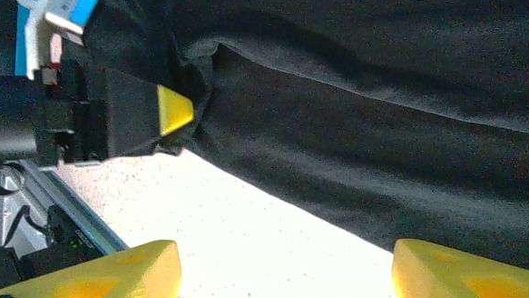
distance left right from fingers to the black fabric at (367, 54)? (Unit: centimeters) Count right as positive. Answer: 5.2
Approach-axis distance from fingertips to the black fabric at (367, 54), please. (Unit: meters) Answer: 0.147
